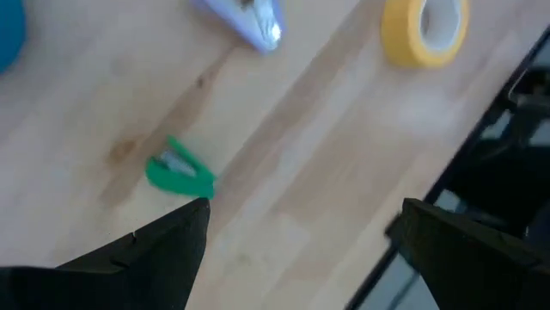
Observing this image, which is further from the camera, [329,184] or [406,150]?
[406,150]

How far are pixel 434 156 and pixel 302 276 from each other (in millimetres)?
174

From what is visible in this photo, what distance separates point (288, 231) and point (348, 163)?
7.3cm

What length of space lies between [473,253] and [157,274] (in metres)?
0.08

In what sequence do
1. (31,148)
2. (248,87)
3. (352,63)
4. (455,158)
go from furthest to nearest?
(455,158) → (352,63) → (248,87) → (31,148)

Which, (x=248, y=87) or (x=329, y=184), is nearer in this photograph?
(x=248, y=87)

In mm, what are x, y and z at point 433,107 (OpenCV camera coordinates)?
(145, -47, 256)

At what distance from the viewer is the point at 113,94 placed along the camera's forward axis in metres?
0.14

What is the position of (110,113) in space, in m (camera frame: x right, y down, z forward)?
(-0.087, -0.024, 0.145)

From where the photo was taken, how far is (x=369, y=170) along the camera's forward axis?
0.24 meters

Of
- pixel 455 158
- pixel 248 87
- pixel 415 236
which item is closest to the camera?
pixel 415 236

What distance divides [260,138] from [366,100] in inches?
3.66

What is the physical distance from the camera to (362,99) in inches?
8.54

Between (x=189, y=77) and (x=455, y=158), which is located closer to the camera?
(x=189, y=77)

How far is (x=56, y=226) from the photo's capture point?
147 millimetres

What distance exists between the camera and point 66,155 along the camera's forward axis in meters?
0.14

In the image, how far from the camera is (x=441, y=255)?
0.273 feet

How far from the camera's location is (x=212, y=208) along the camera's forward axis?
18.5 cm

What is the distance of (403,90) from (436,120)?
5.8 centimetres

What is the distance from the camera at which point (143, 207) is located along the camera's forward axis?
16.5 cm

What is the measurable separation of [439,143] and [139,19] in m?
0.27

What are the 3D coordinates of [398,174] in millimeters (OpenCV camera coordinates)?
(113, 15, 259)

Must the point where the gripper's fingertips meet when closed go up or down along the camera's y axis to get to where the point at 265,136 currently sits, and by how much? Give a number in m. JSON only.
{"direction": "up", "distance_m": 0.034}

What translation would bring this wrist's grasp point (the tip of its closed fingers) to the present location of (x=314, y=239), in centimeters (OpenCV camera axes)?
(2.1, 4.9, 12.4)

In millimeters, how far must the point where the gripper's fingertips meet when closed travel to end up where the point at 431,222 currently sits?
45

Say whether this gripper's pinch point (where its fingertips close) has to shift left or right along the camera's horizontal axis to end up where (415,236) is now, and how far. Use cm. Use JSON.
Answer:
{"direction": "right", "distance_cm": 3.8}

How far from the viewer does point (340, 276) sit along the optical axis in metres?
0.26
